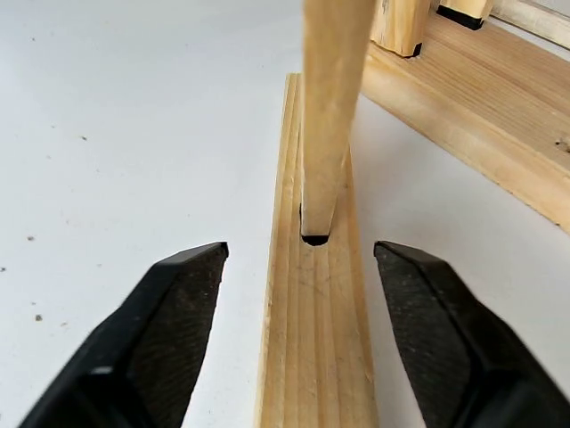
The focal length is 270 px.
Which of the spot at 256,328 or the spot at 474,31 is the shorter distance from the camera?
spot at 256,328

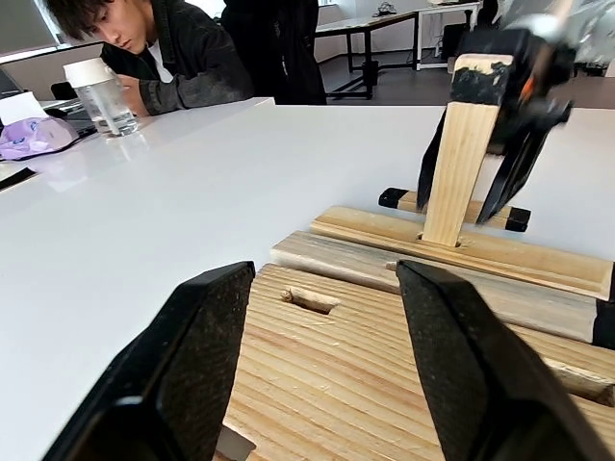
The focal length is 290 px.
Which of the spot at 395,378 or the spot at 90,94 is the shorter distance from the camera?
spot at 395,378

